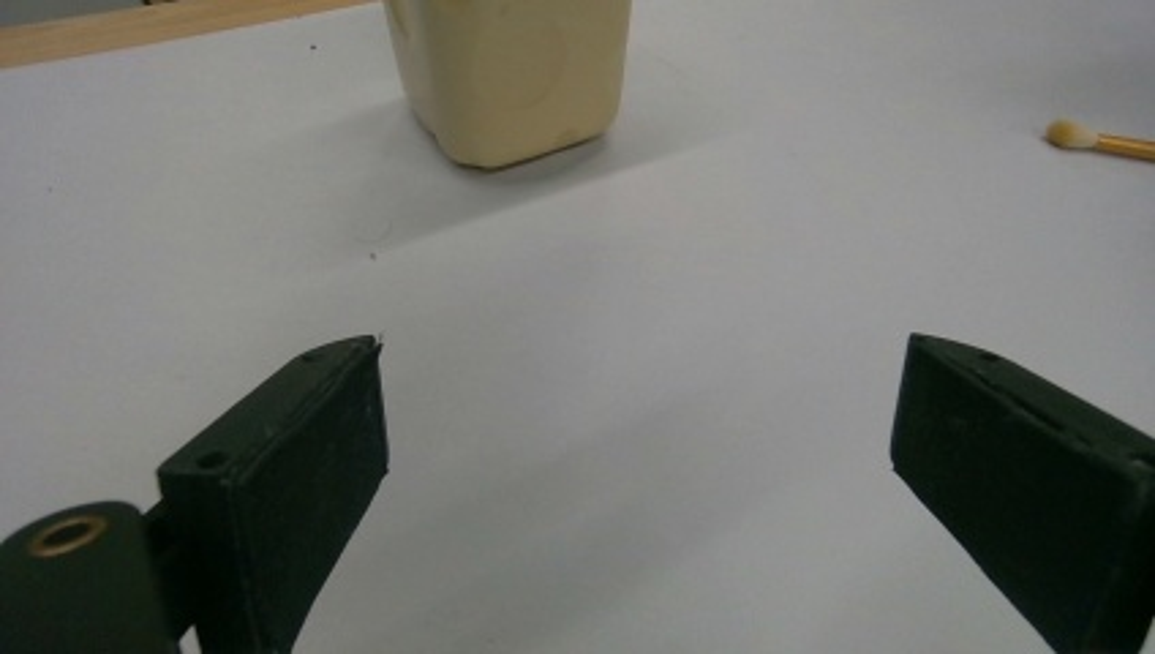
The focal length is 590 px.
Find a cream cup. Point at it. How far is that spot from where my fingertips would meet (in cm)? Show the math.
Where the fingertips would meet: pixel (628, 366), depth ≈ 11.4 cm
Cream cup: pixel (510, 74), depth ≈ 21.5 cm
Ahead = object depth - fingertip depth = 21.5 - 11.4 = 10.1 cm
Right of the fingertips ≈ -3.4 cm
Down from the fingertips ≈ -10.0 cm
Straight-line distance = √(ahead² + right² + down²) = √(10.1² + (-3.4)² + (-10.0)²) = 14.6 cm
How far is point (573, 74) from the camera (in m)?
0.229
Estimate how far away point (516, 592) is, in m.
0.152
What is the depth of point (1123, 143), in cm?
27.5
